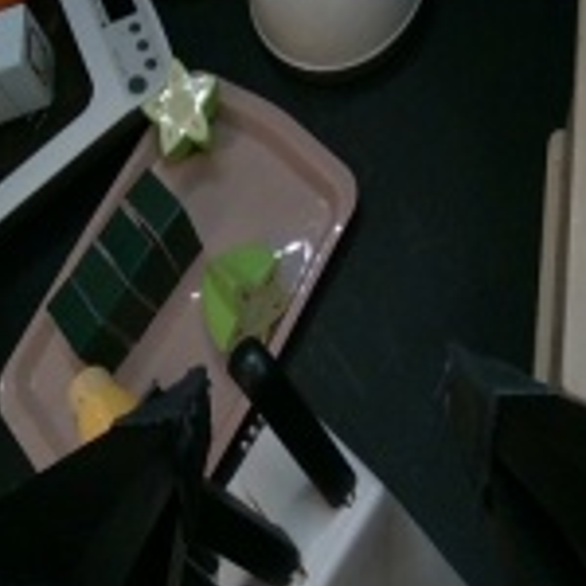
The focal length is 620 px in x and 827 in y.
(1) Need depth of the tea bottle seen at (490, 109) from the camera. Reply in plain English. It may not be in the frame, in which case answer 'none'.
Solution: none
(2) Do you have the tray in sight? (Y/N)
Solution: Y
